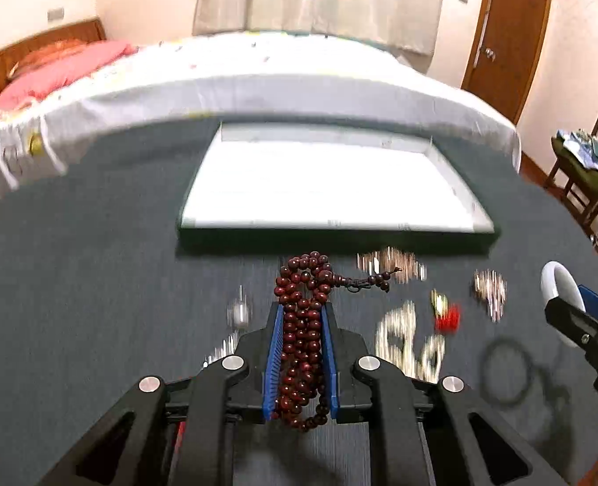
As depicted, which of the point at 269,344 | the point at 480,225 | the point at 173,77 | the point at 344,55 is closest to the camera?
the point at 269,344

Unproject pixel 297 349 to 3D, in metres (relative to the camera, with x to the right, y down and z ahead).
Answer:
(-0.001, 0.044, 0.108)

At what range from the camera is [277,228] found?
217mm

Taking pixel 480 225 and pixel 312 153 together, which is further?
pixel 312 153

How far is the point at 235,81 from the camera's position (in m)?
0.48

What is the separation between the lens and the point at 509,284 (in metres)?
0.23

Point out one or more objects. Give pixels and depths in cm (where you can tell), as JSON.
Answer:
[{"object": "wooden chair", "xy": [583, 175]}, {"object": "red charm", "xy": [448, 317], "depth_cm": 19.5}, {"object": "bed", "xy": [258, 78], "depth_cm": 47.8}, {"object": "white-lined tray", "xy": [333, 224], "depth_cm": 21.9}, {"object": "bangle", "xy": [556, 277]}]

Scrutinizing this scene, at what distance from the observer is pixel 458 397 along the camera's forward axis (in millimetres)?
54

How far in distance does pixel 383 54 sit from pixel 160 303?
5.344 ft

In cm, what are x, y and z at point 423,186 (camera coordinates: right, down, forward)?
(16.6, -7.6, 33.2)

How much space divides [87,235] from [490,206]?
0.53 m

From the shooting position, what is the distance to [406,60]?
155.4 cm

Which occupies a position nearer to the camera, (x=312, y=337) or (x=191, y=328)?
(x=312, y=337)

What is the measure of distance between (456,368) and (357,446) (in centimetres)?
9.9

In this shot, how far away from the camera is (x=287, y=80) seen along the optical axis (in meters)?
0.48

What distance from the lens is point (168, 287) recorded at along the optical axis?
0.673ft

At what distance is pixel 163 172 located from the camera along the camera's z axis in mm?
318
